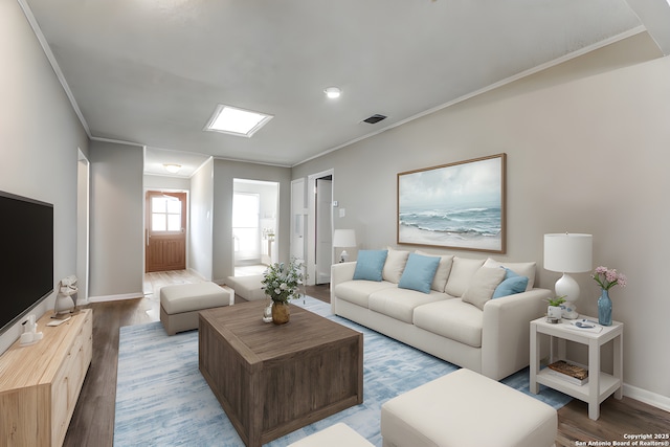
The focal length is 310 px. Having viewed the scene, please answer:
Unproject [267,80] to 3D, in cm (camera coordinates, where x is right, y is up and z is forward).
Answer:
(-65, 139, 304)

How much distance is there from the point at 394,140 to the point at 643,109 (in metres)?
2.59

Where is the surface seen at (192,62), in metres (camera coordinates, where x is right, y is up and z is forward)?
(-1.23, 1.39, 2.71)

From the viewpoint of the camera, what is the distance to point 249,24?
2.22 m

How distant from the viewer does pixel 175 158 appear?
6.50 meters

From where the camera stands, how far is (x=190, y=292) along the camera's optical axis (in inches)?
145

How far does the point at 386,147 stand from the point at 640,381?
3509 mm

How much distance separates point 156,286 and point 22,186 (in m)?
4.83

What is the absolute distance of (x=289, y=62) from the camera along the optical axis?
2725 millimetres

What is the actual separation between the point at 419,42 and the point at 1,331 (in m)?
3.09

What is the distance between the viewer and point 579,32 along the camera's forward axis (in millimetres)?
2309

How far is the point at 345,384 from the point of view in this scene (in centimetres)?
212

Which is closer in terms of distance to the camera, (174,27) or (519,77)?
(174,27)

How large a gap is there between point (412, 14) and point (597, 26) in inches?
52.9

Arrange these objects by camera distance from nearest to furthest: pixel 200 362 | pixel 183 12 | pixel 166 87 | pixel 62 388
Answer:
pixel 62 388
pixel 183 12
pixel 200 362
pixel 166 87

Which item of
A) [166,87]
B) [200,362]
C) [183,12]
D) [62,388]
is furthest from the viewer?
[166,87]

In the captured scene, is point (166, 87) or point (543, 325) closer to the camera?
point (543, 325)

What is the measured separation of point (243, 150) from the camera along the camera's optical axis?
5.84 metres

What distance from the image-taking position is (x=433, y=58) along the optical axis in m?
2.66

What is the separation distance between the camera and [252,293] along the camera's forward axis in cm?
407

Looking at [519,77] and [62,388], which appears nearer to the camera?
[62,388]

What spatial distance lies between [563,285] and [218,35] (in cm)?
316

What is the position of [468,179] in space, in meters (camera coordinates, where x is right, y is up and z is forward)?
(1.45, 0.48, 3.40)
